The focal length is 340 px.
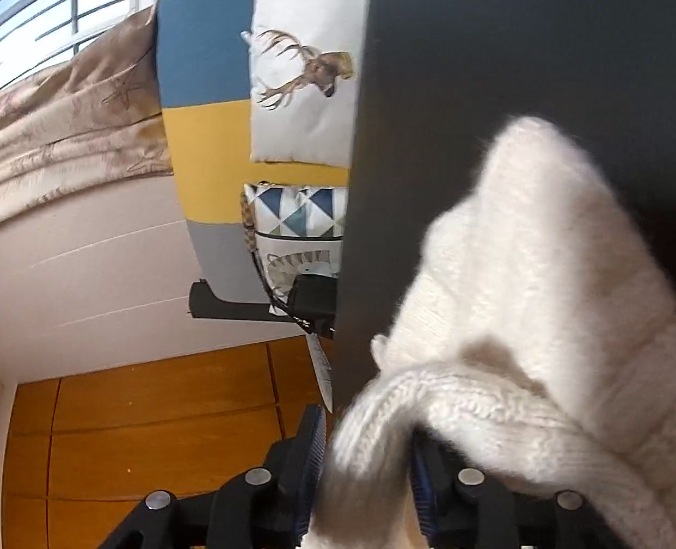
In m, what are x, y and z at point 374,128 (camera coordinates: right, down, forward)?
(0.033, -0.144, 0.308)

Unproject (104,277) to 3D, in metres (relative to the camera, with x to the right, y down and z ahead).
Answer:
(-1.046, -0.029, 1.248)

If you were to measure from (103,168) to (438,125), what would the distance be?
1.16m

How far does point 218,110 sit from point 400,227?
74.9cm

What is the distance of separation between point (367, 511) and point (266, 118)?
30.68 inches

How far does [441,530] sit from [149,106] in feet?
3.78

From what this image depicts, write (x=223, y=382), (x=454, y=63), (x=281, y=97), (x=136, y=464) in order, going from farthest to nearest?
(x=223, y=382), (x=136, y=464), (x=281, y=97), (x=454, y=63)

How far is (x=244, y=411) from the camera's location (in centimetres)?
151.7

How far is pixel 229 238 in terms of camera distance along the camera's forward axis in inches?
40.77

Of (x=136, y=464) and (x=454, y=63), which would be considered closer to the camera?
(x=454, y=63)

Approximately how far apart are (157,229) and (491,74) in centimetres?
134.2

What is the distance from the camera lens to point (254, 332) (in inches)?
68.31

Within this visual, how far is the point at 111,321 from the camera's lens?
139.0 cm

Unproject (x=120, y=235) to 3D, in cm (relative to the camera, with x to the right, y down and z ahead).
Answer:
(-89.2, -19.2, 117.3)

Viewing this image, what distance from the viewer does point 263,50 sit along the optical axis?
2.014ft

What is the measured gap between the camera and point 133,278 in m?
1.30

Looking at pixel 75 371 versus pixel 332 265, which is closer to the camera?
pixel 332 265

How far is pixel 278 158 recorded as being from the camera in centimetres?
78.1

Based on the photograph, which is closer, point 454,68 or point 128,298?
point 454,68

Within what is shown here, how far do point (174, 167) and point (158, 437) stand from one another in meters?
1.25

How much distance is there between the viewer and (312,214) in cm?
87.0

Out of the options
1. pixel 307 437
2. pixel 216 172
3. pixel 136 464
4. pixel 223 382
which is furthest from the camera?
pixel 223 382

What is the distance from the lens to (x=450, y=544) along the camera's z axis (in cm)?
5.7
